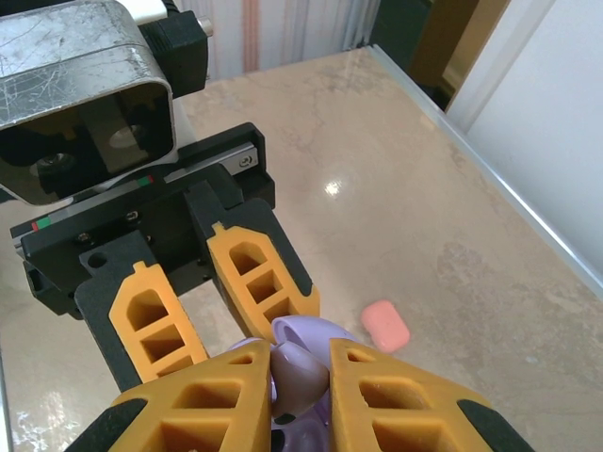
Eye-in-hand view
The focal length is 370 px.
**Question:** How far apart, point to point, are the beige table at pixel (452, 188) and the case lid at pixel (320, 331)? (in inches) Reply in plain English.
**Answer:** Best guess: 21.9 in.

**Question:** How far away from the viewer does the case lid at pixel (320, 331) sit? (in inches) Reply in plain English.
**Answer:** 4.0 in, roughly.

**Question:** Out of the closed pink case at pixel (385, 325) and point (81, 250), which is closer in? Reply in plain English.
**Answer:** It's point (81, 250).

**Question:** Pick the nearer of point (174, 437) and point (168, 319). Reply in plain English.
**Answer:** Point (174, 437), by the look of it.

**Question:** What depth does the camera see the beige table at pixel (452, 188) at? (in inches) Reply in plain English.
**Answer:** Approximately 23.5 in.

